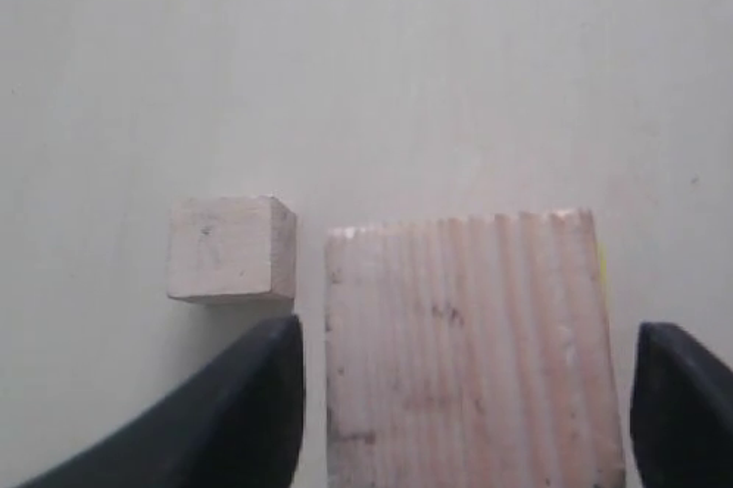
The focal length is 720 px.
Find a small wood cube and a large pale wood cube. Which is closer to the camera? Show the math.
Small wood cube: at (230, 243), depth: about 28.6 cm
Large pale wood cube: at (473, 400), depth: about 12.1 cm
Depths: 12.1 < 28.6
Closer to the camera: large pale wood cube
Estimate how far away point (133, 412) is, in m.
0.308
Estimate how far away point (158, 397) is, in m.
0.309
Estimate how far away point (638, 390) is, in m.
0.116
